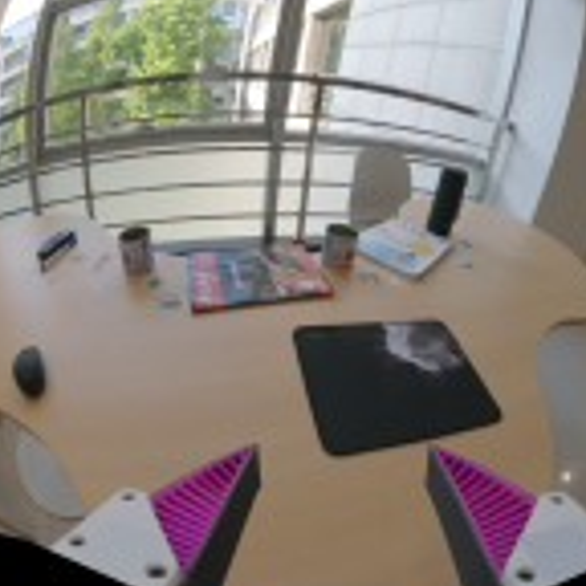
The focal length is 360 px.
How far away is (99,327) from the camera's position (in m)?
0.570

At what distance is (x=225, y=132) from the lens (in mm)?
1835

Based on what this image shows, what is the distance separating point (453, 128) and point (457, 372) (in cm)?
206.2

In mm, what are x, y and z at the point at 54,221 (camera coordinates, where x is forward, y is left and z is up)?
(928, 773, 240)

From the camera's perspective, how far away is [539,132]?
67.67 inches

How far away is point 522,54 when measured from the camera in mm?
1653

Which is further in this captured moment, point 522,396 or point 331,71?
point 331,71

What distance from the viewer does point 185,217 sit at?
1992mm

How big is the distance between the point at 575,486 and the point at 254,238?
2.250m

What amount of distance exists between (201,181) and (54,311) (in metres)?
1.507

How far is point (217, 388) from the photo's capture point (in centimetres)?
48.8

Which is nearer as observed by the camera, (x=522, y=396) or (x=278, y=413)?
(x=278, y=413)

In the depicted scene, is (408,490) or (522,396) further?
(522,396)

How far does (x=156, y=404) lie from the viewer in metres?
0.453

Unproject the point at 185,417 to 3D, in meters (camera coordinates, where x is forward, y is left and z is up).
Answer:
(0.443, 0.149, -0.162)

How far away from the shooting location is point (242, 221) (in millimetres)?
2162

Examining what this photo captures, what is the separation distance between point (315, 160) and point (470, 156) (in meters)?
1.139

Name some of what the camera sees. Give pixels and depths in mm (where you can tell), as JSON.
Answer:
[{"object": "small dark mouse", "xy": [30, 372]}, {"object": "black mouse mat", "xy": [392, 384], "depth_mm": 513}, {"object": "white box", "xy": [404, 250], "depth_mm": 867}, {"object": "dark speaker", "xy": [445, 205], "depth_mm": 948}, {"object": "chair", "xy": [46, 474]}, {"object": "flat magazine", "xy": [254, 278], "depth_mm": 714}]
